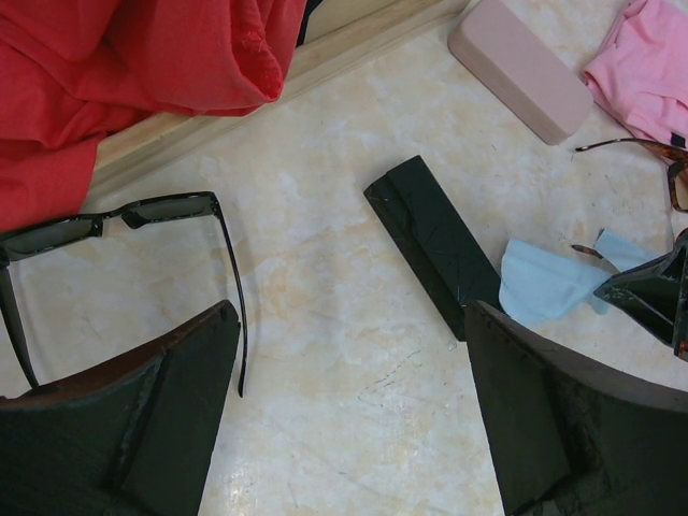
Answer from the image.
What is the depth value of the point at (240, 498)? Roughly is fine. 12 inches
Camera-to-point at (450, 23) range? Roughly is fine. 17 inches
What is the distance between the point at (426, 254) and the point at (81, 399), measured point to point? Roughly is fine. 12 inches
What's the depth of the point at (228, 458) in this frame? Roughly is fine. 12 inches
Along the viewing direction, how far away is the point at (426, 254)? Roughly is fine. 13 inches
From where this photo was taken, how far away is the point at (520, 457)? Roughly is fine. 4 inches
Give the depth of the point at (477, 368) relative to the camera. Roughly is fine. 5 inches
